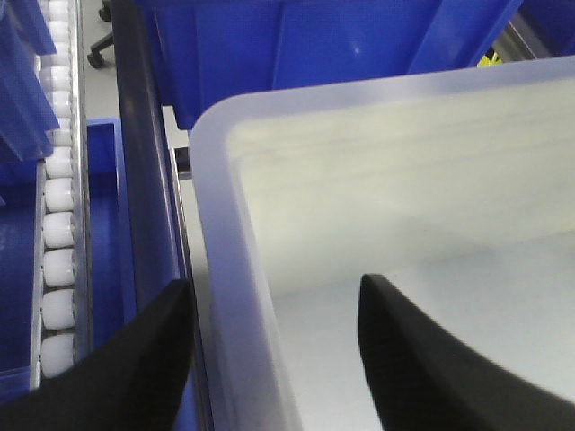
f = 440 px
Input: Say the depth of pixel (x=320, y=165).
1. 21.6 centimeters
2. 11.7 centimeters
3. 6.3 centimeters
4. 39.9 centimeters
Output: 1
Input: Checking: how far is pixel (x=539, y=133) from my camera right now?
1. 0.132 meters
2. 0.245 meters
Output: 2
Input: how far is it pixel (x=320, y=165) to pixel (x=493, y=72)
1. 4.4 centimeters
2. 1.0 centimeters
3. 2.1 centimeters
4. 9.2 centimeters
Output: 4
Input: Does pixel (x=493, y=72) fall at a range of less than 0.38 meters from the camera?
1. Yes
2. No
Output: 1
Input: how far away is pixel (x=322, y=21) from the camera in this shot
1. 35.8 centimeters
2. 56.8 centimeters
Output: 1
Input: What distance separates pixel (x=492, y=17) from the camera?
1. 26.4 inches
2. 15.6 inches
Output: 2
